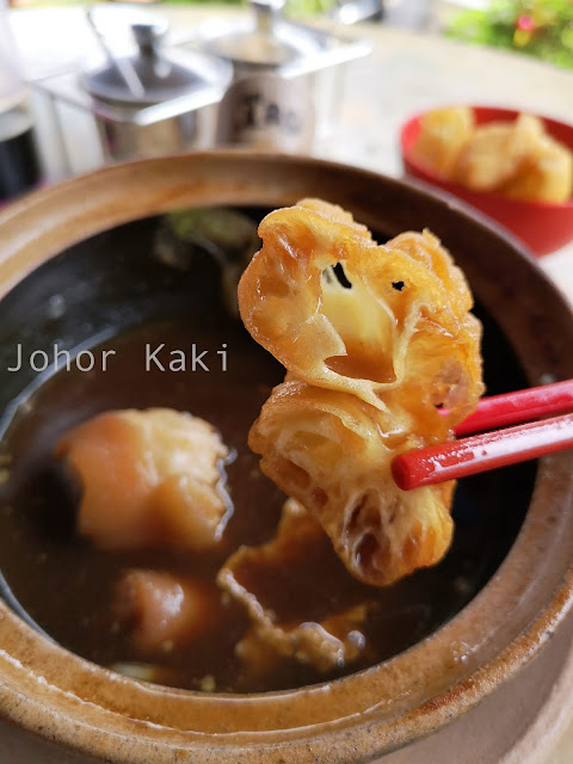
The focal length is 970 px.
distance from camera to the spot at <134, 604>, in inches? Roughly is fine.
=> 17 in
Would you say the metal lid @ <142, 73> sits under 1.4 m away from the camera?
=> Yes
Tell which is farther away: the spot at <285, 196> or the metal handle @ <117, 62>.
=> The metal handle @ <117, 62>
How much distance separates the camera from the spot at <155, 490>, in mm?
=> 460 mm
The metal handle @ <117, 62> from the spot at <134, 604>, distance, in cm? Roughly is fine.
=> 34 cm
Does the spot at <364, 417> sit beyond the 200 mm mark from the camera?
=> Yes
